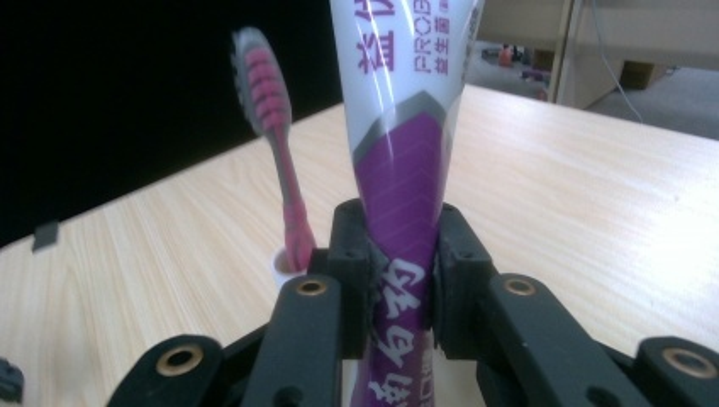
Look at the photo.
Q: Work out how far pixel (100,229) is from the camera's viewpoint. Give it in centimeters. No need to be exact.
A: 37 centimeters
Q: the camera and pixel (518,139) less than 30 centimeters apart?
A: No
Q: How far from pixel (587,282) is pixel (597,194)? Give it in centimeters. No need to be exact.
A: 10 centimeters
